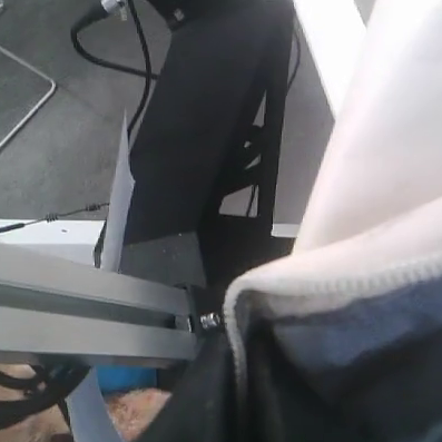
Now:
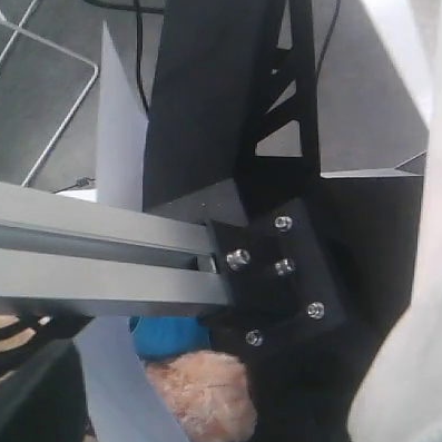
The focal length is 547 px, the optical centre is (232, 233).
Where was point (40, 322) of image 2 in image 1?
[51, 373]
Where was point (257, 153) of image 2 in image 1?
[220, 211]
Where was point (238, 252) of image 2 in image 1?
[211, 315]
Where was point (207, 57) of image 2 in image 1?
[187, 123]
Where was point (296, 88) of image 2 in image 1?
[261, 159]
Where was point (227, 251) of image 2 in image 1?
[202, 313]
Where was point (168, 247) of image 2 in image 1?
[156, 308]
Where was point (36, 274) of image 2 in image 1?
[63, 332]
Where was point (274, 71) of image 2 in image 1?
[247, 144]
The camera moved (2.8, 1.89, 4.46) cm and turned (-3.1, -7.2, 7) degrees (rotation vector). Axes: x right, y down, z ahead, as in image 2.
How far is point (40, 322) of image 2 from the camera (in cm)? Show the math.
Match in image 1: (51, 373)
Lens distortion: small
Without the rotation = (51, 373) rotated by (3.1, 7.2, -7) degrees = (142, 354)
Parallax in x = 142 - 40 = 102 px
Pixels from centre = 142 - 232 = -90 px
Depth = (focal length * move right - pixels from centre * move ahead) / parallax = (547 * 2.8 - (-90) * 4.46) / 102 = (1531.6 - (-401.4)) / 102 = 1933 / 102 = 19.0 cm
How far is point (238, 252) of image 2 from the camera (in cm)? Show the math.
Match in image 1: (211, 315)
Lens distortion: small
Without the rotation = (211, 315) rotated by (3.1, 7.2, -7) degrees = (288, 283)
Parallax in x = 288 - 238 = 50 px
Pixels from centre = 288 - 232 = 56 px
Depth = (focal length * move right - pixels from centre * move ahead) / parallax = (547 * 2.8 - 56 * 4.46) / 50 = (1531.6 - 249.76) / 50 = 1281.84 / 50 = 25.6 cm
